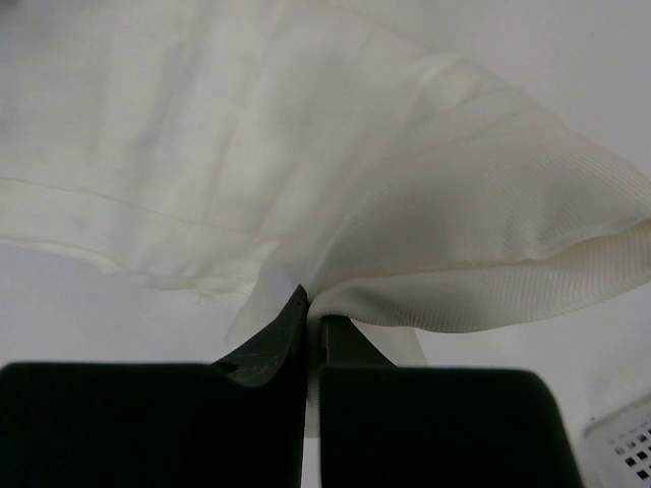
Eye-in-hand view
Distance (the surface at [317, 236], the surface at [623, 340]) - 28.2 centimetres.
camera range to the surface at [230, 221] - 24.6 centimetres.
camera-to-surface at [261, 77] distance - 21.8 centimetres.
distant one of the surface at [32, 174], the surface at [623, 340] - The surface at [623, 340].
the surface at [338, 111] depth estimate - 22.9 centimetres.
